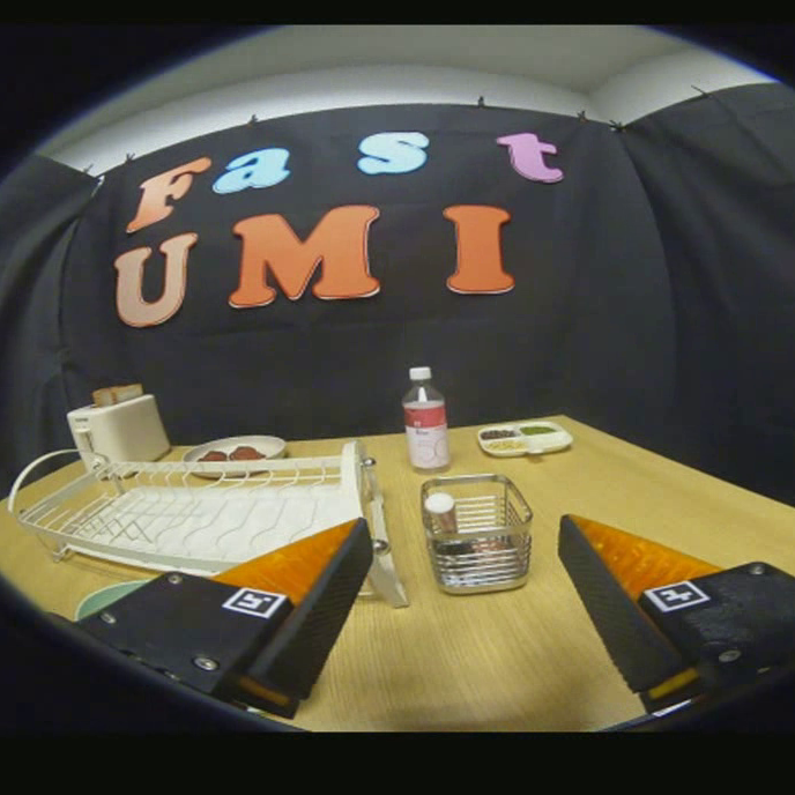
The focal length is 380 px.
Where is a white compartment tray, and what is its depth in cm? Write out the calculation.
Location: (525, 437)
Opposite edges: (479, 442), (572, 435)
Span in pixels = sqrt((572 - 479)**2 + (442 - 435)**2) = 93 px
Physical span ~ 16.7 cm
Depth = focal length * physical span / span in pixels = 380 * 16.7 / 93 = 68.2 cm
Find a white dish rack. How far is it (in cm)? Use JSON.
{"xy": [199, 518], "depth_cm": 36.8}
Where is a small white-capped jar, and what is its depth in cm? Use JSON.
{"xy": [441, 512], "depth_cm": 23.5}
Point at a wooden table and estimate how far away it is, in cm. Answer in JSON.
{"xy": [499, 656], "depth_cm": 18.2}
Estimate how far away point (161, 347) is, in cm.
71.2
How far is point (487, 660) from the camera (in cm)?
17.9
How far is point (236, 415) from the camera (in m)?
0.763
